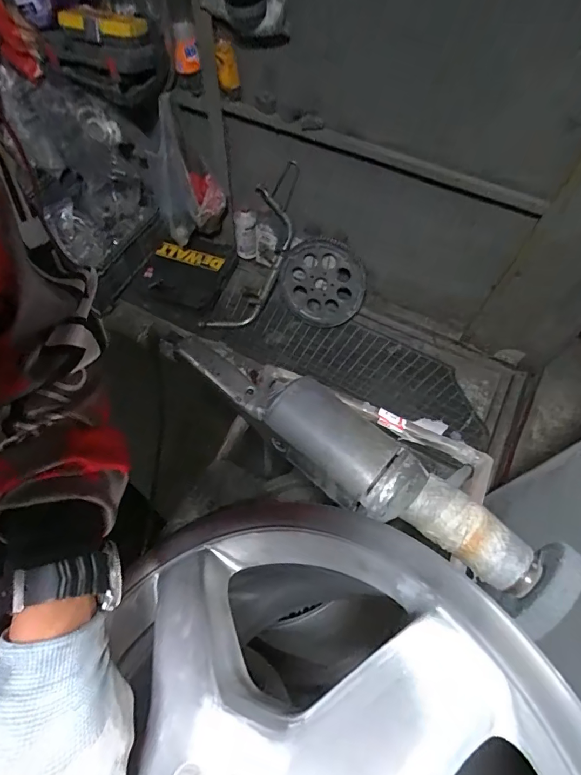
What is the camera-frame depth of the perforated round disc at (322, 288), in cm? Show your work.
Edges: (322, 238), (322, 328)
Physical size across the view ≈ 31.8 cm
Size in pixels = 328 − 238 = 90 px
Focal length ≈ 430 px
Depth = focal length × physical size / size in pixels = 430 × 31.8 / 90 = 151.9 cm
